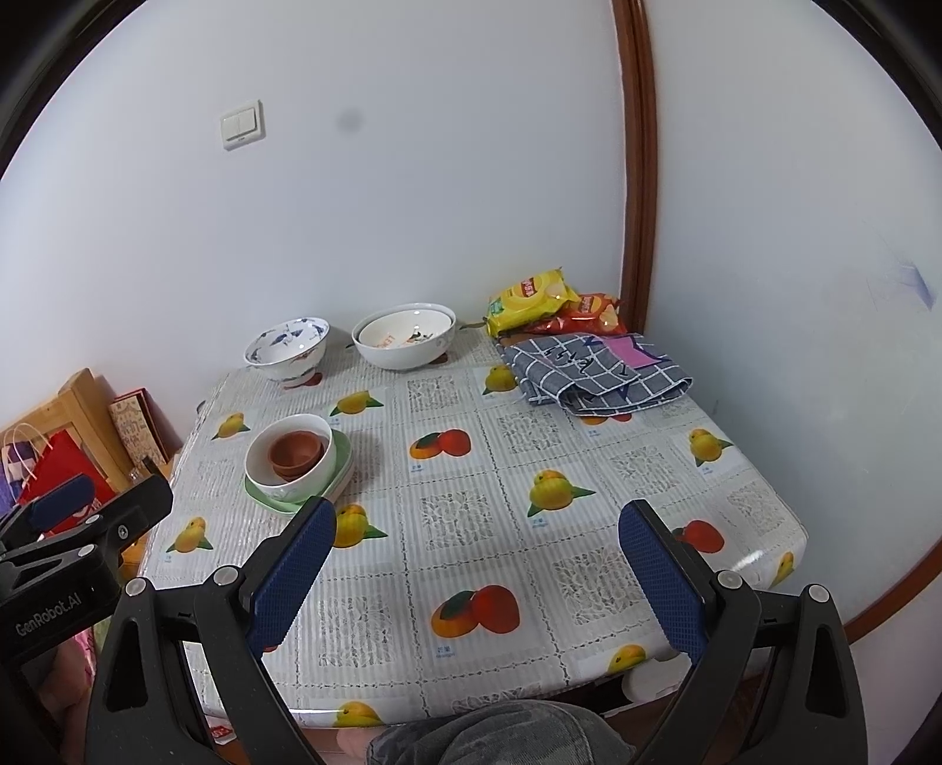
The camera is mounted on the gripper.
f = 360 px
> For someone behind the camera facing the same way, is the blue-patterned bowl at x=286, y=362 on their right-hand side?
No
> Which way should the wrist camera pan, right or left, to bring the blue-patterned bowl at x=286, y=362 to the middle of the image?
Left
